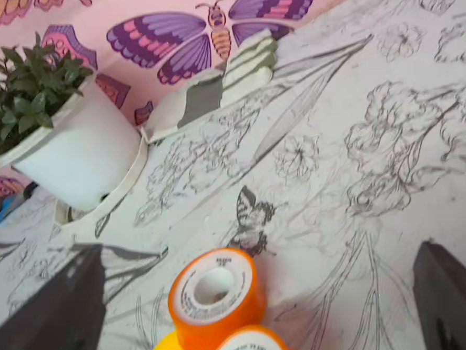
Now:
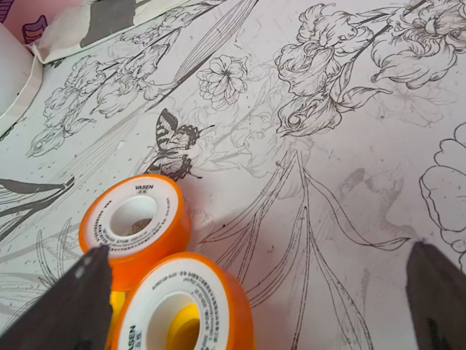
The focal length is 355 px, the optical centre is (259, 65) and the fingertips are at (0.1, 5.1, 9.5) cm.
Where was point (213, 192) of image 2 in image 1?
[286, 269]
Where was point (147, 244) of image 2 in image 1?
[224, 315]
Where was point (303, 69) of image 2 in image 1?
[372, 148]
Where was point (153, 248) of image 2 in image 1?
[229, 319]
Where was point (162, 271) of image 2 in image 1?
[235, 342]
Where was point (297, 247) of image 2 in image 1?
[367, 334]
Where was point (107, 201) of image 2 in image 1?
[192, 272]
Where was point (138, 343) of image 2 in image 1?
out of view
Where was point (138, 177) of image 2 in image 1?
[219, 250]
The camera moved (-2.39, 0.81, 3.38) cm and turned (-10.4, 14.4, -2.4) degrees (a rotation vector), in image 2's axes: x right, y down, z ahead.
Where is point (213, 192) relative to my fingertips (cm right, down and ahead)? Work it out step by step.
In image 1: (286, 269)
Lens distortion: small
With the camera's turn undone = (286, 269) rotated by (10.4, -14.4, 2.4) degrees = (191, 192)
Shift in x = 191 − 213 = -22 px
Pixels from centre = 191 − 259 = -68 px
Depth = (focal length × move right − pixels from centre × move ahead) / shift = (355 × (-2.39) − (-68) × 3.38) / (-22) = (-848.45 − (-229.84)) / (-22) = -618.61 / (-22) = 28.1 cm
Right of the camera ≈ -3.7 cm
Down from the camera ≈ 9.4 cm
From the fingertips = (right, down, depth) − fingertips = (-3.7, 9.4, 28.1) − (0.1, 5.1, 9.5) = (-3.8, 4.3, 18.6) cm
Between the fingers? no
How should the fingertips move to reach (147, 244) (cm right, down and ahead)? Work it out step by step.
In image 1: (224, 315)
Lens distortion: small
With the camera's turn undone = (224, 315) rotated by (10.4, -14.4, 2.4) degrees = (129, 236)
Shift in x = 129 − 147 = -18 px
Pixels from centre = 129 − 259 = -130 px
Depth = (focal length × move right − pixels from centre × move ahead) / shift = (355 × (-2.39) − (-130) × 3.38) / (-18) = (-848.45 − (-439.4)) / (-18) = -409.05 / (-18) = 22.7 cm
Right of the camera ≈ -7.2 cm
Down from the camera ≈ 10.7 cm
From the fingertips = (right, down, depth) − fingertips = (-7.2, 10.7, 22.7) − (0.1, 5.1, 9.5) = (-7.3, 5.6, 13.2) cm
Between the fingers? no
